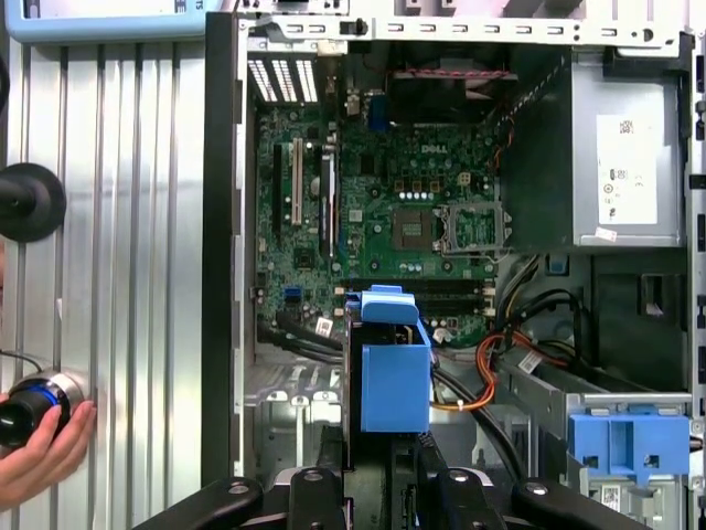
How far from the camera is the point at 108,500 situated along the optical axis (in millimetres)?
457

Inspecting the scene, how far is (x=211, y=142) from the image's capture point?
29.2 centimetres

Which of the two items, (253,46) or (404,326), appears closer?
(404,326)

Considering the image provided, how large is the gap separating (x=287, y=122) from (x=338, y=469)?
1.291ft

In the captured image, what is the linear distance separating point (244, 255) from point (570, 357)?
1.134 feet

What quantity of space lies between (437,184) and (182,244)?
0.896 ft

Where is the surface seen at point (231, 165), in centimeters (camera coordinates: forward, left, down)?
(29.2, 8.2, -7.0)

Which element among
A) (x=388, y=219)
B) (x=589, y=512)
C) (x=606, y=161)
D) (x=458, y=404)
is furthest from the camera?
(x=388, y=219)

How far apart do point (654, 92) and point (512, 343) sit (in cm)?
23.6

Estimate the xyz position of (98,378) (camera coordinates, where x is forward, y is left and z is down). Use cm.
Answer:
(45.8, 27.0, 11.5)

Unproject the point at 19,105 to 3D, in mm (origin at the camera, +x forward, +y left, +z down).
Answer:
(460, 356, -175)

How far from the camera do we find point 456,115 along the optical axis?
0.386m

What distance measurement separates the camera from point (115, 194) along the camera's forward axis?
460 millimetres

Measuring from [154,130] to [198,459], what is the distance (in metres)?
0.351

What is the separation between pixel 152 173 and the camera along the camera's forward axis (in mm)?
461

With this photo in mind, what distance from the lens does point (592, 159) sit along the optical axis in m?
0.311

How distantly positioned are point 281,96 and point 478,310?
0.288 meters

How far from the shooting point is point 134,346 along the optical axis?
0.460m

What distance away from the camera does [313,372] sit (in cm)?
39.8

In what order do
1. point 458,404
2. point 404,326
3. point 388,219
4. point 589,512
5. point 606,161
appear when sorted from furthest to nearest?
1. point 388,219
2. point 458,404
3. point 606,161
4. point 404,326
5. point 589,512

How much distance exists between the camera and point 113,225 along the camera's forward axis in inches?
18.11

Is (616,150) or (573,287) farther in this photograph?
(573,287)
